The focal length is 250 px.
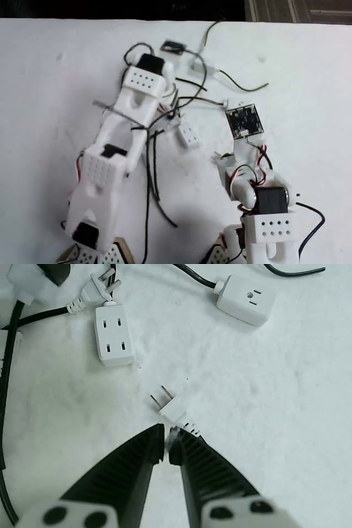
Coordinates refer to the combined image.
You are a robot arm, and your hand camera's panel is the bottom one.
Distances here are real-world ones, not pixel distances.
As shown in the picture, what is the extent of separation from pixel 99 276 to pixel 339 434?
26.3 cm

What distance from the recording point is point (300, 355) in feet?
0.779

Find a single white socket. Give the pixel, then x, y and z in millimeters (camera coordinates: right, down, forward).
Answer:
[247, 300], at (66, -82, 221)

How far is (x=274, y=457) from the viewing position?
22.0cm

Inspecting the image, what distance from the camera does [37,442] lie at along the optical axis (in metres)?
0.204

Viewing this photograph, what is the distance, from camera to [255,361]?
9.13 inches

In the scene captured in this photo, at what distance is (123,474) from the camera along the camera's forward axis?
95 millimetres

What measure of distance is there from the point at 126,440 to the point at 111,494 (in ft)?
0.421

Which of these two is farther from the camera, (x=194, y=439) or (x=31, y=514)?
(x=194, y=439)

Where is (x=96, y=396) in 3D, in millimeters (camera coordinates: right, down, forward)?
(-66, 3, 214)

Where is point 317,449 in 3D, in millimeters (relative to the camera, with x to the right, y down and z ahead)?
(130, 51, 225)

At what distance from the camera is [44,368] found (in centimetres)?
21.3

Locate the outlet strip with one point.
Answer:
(112, 335)

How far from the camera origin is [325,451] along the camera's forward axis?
226mm

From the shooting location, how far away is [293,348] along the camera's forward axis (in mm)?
238

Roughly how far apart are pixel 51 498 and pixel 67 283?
0.605 ft

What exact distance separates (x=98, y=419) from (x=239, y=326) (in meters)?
0.153

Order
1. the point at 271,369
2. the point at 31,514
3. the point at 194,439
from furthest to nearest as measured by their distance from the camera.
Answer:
the point at 271,369
the point at 194,439
the point at 31,514

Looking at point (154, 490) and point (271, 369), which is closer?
point (154, 490)
